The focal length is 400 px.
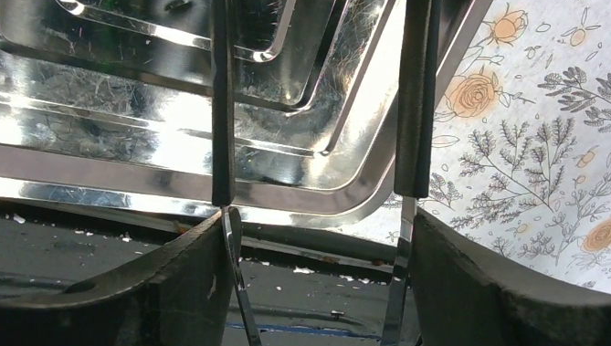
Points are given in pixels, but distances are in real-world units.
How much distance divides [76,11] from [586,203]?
34.9 centimetres

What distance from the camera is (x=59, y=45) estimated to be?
0.159m

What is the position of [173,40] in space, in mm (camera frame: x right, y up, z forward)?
(-55, 55, 166)

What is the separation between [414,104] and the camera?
12.2 cm

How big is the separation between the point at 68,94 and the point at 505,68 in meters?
0.215

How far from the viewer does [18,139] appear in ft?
0.583

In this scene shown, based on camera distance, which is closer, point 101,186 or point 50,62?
point 50,62

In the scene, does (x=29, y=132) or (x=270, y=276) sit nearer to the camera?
(x=29, y=132)

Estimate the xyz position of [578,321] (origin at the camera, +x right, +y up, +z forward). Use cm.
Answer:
(3.3, -1.8, 4.6)

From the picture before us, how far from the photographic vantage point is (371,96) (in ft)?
0.660

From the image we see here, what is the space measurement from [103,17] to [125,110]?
4.0cm

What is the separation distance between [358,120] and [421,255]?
0.101m

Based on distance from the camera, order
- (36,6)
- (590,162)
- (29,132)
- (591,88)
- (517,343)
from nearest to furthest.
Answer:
(517,343), (36,6), (29,132), (591,88), (590,162)

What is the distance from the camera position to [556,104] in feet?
0.762

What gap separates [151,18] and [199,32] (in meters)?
0.019

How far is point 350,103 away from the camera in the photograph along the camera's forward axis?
202mm

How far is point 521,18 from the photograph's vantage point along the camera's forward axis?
19.4 cm

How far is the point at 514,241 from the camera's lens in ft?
0.997

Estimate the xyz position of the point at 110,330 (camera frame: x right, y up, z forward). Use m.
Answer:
(-0.030, -0.024, 0.062)

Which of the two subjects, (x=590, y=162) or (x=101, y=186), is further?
(x=590, y=162)

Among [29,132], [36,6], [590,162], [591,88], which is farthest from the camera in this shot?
[590,162]

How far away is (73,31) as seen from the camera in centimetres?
15.7

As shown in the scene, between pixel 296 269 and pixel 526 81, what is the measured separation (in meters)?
0.183
